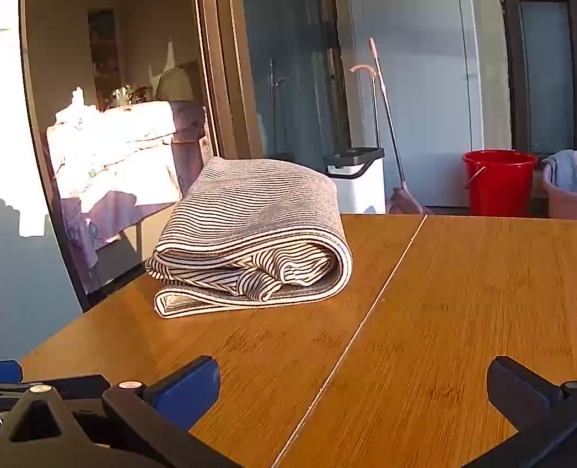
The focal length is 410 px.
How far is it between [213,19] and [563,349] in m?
1.468

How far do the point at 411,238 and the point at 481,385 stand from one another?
0.232 meters

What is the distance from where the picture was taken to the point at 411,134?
2.047 metres

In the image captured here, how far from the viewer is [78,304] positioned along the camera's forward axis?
822mm

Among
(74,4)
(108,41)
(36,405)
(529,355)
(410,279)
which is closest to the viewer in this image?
(36,405)

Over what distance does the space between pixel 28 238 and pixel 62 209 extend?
0.743 m

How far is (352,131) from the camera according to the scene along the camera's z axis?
220.5cm

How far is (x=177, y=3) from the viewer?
324.6cm

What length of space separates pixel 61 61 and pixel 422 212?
356.6 cm

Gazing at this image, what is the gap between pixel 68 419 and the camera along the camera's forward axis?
0.065m

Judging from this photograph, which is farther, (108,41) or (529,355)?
(108,41)

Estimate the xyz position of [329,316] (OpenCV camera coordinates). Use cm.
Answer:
(3.0, 6.1, 29.4)

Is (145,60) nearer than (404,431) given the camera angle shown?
No

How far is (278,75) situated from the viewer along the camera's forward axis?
2.083m

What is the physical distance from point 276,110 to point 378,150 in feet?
2.164

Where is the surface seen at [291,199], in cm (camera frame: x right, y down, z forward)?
(0.2, -3.0, 36.1)

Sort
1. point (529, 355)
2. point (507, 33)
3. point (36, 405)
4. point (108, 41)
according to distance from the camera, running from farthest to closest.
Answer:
point (108, 41), point (507, 33), point (529, 355), point (36, 405)

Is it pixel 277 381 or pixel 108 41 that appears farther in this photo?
pixel 108 41

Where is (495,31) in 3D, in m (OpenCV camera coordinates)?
(0.976, -1.036, 1.663)

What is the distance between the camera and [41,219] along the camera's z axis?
2.421 feet

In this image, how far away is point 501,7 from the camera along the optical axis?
1.598m

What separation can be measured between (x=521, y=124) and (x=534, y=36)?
48.0 centimetres

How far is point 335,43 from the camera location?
2.045m
